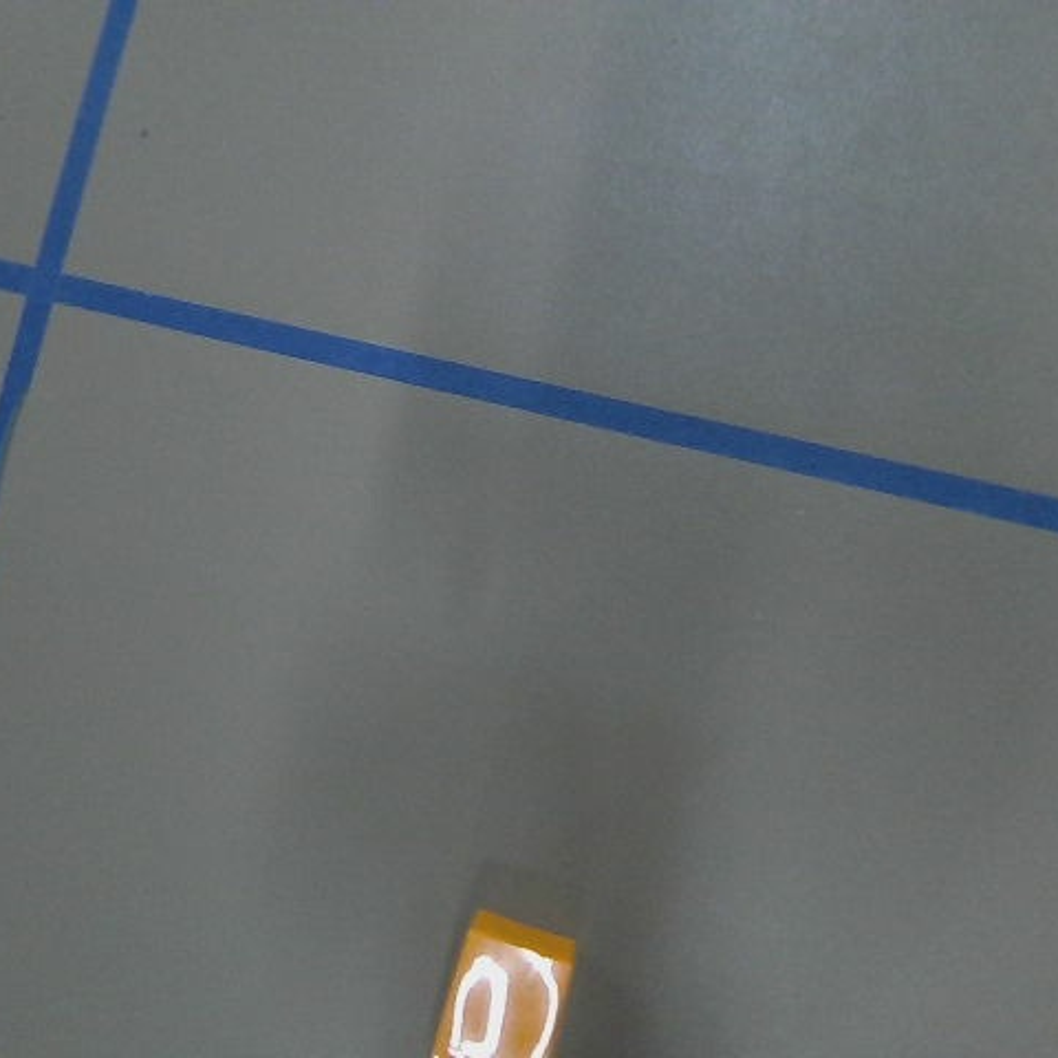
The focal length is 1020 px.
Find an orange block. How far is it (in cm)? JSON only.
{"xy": [508, 997], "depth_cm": 28.5}
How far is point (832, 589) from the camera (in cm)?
28.7
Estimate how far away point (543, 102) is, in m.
0.307
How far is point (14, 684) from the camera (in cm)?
30.9
